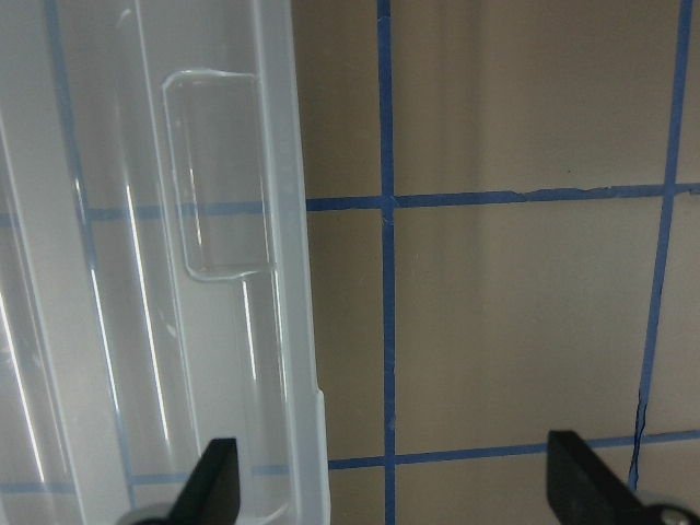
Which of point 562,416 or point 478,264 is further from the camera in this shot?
point 562,416

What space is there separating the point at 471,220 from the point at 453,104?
94mm

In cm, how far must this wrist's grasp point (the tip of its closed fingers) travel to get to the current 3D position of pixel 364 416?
30.8

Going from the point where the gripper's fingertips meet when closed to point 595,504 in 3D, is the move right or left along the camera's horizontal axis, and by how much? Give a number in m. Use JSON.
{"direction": "right", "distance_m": 0.045}

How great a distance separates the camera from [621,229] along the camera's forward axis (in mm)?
431

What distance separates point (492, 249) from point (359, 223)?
4.54 inches

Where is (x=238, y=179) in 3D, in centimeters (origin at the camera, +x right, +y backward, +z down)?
(-9.2, -39.6, -6.2)

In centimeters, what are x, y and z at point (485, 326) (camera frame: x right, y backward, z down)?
(11.3, -44.4, 5.9)

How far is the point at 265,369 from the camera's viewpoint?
43.8cm

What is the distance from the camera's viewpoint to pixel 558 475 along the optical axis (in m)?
0.14

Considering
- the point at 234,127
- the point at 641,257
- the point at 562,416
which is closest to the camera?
the point at 234,127

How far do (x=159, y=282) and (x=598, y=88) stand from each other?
38.5cm

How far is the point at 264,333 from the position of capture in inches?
16.90

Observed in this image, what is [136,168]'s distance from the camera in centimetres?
38.8

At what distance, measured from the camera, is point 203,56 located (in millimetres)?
372

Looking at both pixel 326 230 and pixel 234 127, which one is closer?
pixel 234 127

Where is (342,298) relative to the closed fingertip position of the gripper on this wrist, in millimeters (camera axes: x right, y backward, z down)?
(-22, -267, -27)

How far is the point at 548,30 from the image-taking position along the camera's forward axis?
1.265 feet

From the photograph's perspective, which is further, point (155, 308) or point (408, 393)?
point (408, 393)

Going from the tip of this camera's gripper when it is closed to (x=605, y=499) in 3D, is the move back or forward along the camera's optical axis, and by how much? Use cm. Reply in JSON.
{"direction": "back", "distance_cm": 4.8}

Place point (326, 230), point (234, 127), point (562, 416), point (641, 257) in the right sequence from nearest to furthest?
point (234, 127) → point (326, 230) → point (641, 257) → point (562, 416)

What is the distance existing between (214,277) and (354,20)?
8.94 inches

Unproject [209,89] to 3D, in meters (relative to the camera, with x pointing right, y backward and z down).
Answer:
(-0.110, -0.378, -0.127)

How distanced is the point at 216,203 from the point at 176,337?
0.391 feet

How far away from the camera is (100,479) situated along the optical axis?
451 mm

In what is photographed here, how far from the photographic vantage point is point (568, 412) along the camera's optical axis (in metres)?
0.47

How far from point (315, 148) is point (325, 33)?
0.275ft
